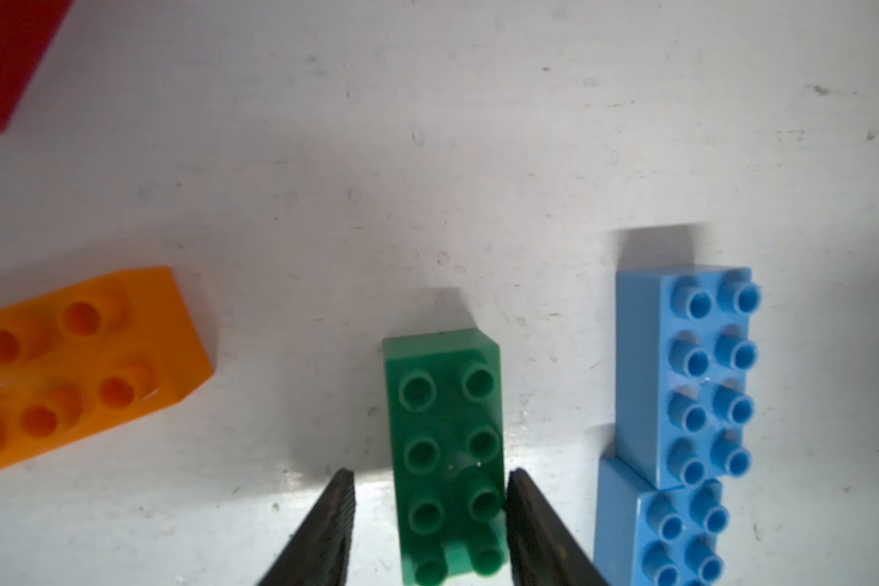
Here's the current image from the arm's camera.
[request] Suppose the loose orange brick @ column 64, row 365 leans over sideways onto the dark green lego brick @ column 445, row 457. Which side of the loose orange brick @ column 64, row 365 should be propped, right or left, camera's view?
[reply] right
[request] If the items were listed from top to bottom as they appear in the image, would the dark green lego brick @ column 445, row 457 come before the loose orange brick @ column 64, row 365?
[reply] no
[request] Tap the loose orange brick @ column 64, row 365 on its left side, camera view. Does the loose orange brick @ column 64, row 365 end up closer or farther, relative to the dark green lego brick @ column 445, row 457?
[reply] closer
